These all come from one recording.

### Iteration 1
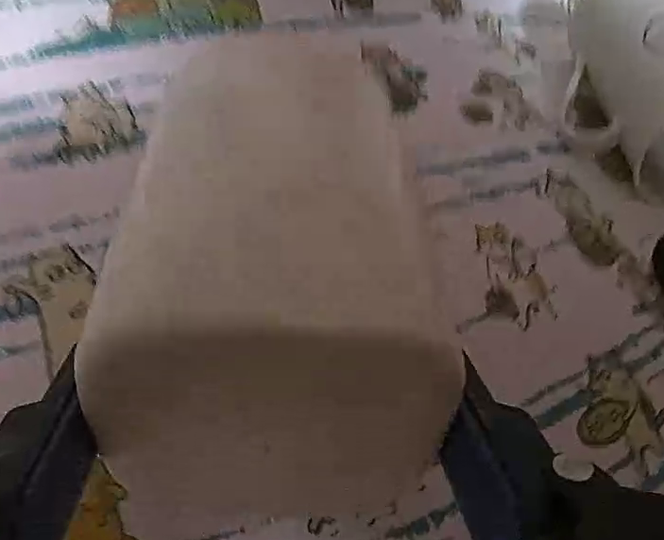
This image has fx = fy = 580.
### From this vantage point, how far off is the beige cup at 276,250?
9 centimeters.


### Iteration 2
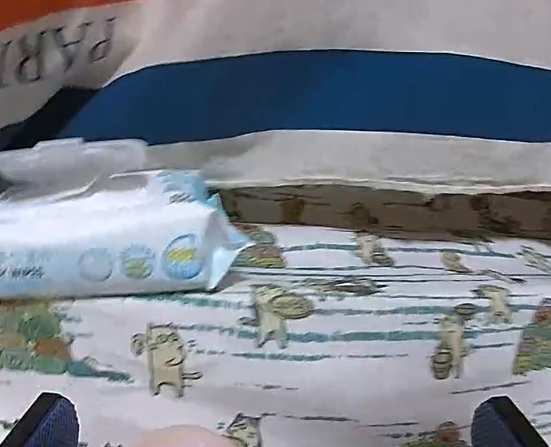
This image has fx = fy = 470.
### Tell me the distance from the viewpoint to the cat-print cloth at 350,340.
29 centimeters.


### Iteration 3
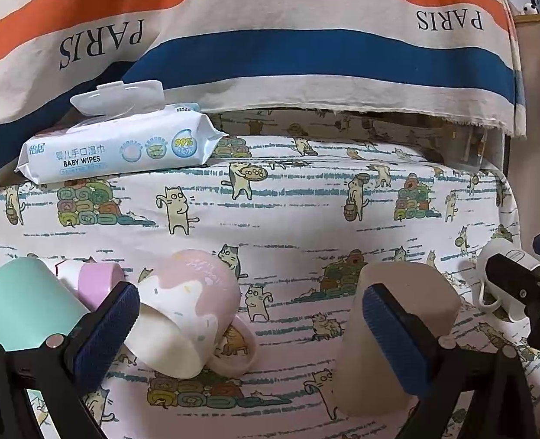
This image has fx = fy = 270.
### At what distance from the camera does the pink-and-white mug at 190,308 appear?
17 centimeters.

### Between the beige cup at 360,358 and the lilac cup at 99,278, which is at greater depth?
The lilac cup.

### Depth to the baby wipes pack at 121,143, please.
20 centimeters.

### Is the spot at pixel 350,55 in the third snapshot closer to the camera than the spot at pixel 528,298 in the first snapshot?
No.

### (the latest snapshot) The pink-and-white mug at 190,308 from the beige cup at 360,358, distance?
12 centimeters.


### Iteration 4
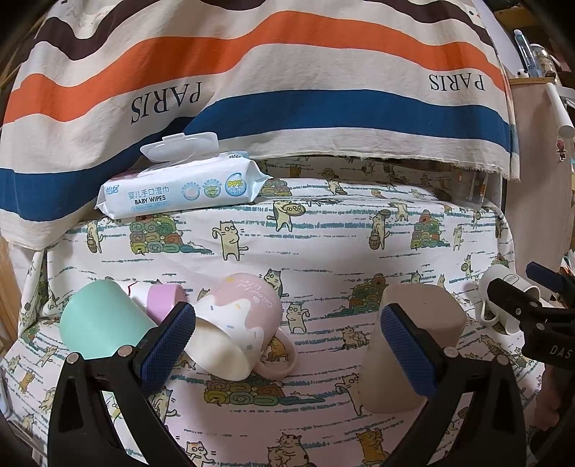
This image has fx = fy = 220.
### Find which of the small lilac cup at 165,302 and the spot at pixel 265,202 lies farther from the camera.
The spot at pixel 265,202.

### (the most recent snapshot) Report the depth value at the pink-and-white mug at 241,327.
17 centimeters.

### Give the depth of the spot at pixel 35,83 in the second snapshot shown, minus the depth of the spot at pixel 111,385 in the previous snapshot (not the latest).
11 centimeters.

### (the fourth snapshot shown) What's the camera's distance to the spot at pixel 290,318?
28 centimeters.

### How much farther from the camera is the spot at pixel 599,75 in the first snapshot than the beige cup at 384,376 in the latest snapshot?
14 centimeters.

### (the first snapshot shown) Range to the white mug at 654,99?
23 centimeters.

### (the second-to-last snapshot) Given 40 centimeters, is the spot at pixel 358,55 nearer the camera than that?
Yes.

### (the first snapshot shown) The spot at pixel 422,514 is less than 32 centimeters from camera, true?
Yes.

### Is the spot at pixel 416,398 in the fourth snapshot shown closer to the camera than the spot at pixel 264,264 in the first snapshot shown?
No.

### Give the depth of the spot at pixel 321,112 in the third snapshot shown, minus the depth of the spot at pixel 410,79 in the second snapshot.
8 centimeters.

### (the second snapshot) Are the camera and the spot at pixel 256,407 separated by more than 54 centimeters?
No.

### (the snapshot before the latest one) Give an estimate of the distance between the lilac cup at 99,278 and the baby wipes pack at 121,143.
13 centimeters.

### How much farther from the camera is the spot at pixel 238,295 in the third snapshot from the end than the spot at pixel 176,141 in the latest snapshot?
6 centimeters.

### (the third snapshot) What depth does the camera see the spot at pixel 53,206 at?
21 centimeters.

